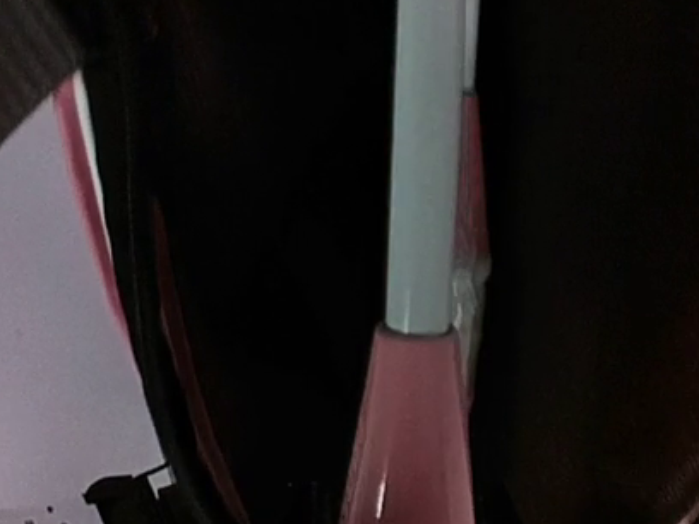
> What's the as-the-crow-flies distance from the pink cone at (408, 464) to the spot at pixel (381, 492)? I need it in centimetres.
0.5cm
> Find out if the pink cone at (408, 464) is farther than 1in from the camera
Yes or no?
Yes
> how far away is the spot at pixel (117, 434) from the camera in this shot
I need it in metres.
0.657m
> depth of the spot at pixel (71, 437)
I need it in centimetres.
62.3cm
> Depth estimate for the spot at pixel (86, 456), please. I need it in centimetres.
63.5cm
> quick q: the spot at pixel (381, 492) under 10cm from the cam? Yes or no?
Yes
